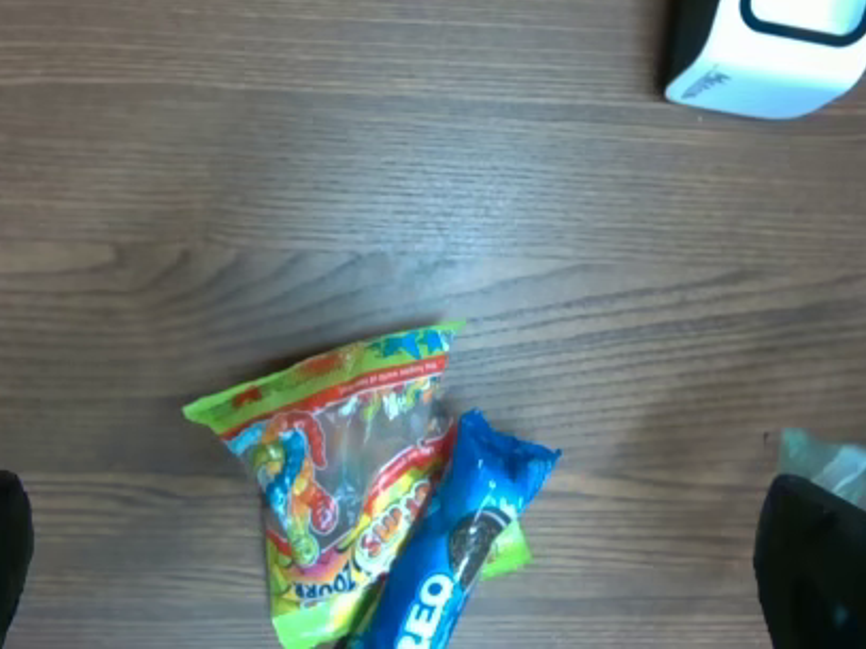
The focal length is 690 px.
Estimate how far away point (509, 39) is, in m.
0.402
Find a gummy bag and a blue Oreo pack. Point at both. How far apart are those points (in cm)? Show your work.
Gummy bag: pixel (335, 426), depth ≈ 32.9 cm
Blue Oreo pack: pixel (501, 467), depth ≈ 34.1 cm
Gap across the image ≈ 8.4 cm
Depth gap = 34.1 − 32.9 = 1.2 cm
Total distance = √(gap across the image² + depth gap²) = √(8.4² + 1.2²) = 8.5 cm
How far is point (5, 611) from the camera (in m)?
0.087
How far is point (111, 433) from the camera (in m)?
0.372
